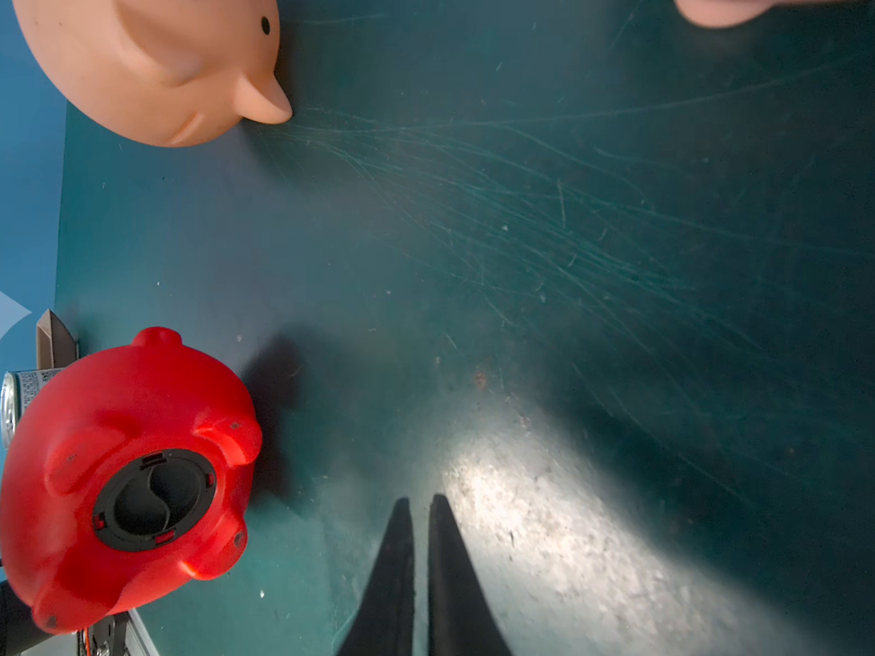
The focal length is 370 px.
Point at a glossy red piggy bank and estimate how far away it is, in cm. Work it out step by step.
Location: (136, 441)
Opposite edges: (80, 360), (169, 591)
Apparent size = √((169 − 80)² + (591 − 360)²) = 248 px
Real size ≈ 10.5 cm
Depth = focal length × real size ÷ apparent size = 370 × 10.5 ÷ 248 = 15.7 cm
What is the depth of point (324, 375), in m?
0.188
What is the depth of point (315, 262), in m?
0.193
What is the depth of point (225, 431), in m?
0.166
